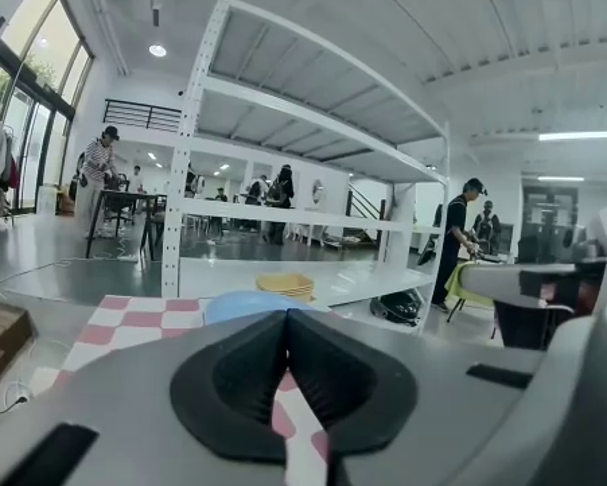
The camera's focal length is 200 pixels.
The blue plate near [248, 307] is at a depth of 0.47 m.
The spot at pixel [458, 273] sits 2.01 m from the camera.
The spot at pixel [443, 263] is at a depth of 2.26 m.
